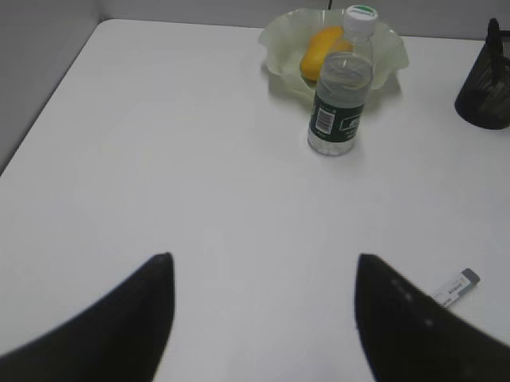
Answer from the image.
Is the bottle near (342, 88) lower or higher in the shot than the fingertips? higher
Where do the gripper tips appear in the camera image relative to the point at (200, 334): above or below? above
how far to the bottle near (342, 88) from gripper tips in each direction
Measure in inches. right by 3.4 in; up by 0.5 in; forward by 12.7 in
